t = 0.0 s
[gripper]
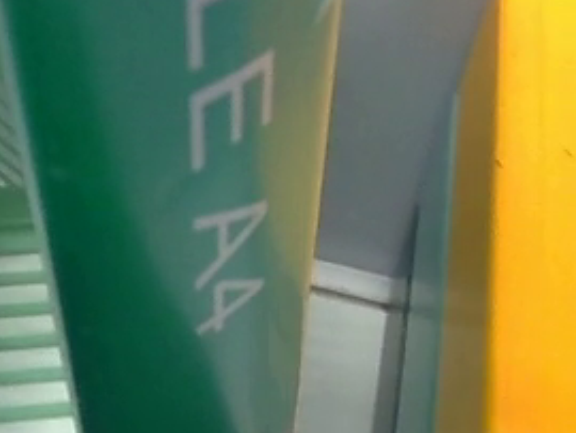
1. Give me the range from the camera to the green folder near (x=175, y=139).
4.9 centimeters
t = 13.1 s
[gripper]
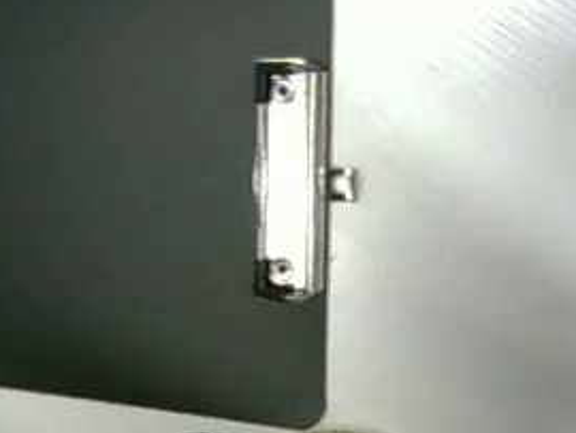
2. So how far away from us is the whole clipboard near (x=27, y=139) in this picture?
37.9 centimeters
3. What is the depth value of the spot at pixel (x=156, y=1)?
35.1 centimeters
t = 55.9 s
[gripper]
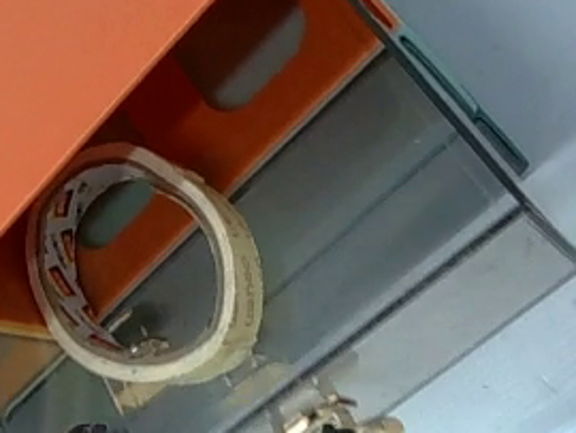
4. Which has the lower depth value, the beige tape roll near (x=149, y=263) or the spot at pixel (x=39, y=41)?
the spot at pixel (x=39, y=41)
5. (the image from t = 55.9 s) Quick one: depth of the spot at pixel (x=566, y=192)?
40.8 centimeters
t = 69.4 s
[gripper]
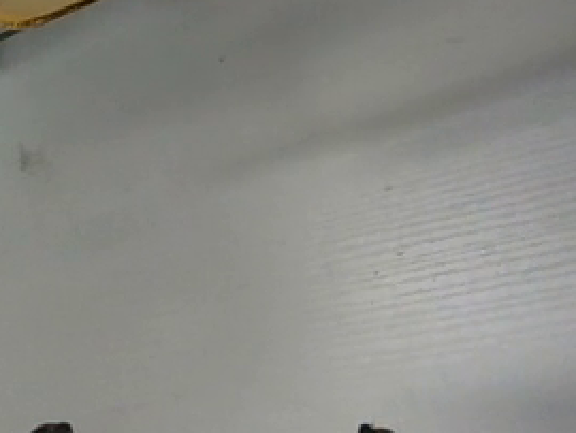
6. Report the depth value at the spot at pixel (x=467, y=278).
32.1 centimeters
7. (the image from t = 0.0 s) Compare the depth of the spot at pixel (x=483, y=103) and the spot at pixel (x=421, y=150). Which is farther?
the spot at pixel (x=421, y=150)
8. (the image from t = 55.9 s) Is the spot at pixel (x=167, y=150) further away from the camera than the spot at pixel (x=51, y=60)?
yes
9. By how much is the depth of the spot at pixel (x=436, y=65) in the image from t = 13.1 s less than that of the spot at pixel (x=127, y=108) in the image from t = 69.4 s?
5.7 centimeters
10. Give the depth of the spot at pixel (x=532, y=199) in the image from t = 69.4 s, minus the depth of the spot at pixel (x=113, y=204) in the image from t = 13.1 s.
-5.7 centimeters
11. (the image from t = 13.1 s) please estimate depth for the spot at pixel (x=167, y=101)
35.7 centimeters
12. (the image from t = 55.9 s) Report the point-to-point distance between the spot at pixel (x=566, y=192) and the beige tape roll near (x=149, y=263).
20.7 centimeters
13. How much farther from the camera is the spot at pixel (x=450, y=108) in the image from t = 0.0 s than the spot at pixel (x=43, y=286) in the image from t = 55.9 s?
12.9 centimeters
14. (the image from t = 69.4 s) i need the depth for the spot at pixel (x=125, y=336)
37.4 centimeters
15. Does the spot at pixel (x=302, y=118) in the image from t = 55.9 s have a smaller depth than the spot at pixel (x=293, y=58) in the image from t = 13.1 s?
yes
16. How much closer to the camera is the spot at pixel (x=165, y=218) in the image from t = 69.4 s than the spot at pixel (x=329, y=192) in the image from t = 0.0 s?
13.7 centimeters
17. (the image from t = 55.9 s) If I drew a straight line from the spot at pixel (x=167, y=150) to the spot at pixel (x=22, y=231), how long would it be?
6.1 centimeters
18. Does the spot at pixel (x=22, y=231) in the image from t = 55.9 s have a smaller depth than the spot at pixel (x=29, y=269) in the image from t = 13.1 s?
yes
